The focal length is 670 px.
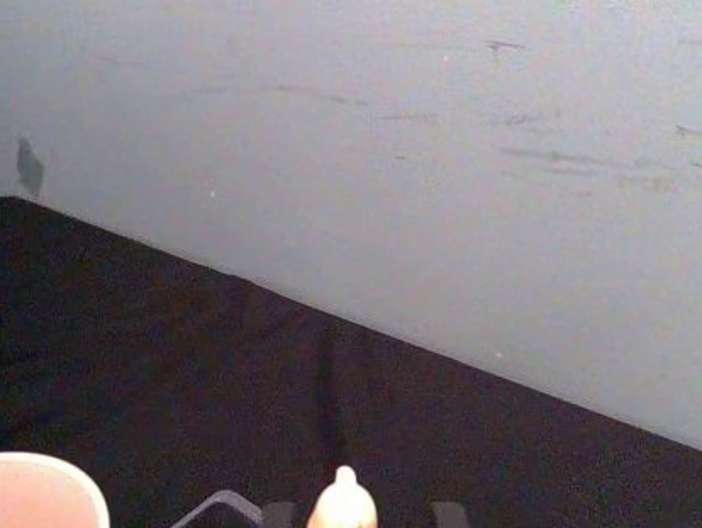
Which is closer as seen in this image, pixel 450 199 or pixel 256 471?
pixel 256 471

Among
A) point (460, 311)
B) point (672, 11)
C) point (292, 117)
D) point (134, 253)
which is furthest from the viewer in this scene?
point (134, 253)

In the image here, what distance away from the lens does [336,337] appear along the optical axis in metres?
0.517

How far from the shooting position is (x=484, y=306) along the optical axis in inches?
18.27

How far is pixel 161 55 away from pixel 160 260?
0.631 ft

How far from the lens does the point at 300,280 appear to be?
0.573 m

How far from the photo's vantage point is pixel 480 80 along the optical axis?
406 mm

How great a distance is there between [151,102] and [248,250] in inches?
6.30

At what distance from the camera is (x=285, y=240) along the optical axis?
56.7 cm

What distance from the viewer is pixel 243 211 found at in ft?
1.925

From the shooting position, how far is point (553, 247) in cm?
41.6

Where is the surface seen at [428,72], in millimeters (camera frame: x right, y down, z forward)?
(48, -118, 425)

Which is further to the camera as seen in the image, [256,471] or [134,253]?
[134,253]

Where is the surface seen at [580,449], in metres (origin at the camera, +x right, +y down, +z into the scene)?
(0.138, 0.111, 0.398)

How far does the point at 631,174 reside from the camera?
37.1cm

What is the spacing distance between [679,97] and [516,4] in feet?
0.328

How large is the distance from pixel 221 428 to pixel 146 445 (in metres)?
0.048

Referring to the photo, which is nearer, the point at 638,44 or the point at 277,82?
the point at 638,44

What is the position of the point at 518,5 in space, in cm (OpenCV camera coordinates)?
(9.1, -14.0, 37.7)

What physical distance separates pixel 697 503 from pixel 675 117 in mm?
205

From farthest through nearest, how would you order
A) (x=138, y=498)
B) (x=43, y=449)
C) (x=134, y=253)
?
(x=134, y=253) → (x=43, y=449) → (x=138, y=498)

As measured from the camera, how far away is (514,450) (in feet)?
1.306

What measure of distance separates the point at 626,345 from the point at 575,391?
5.2cm
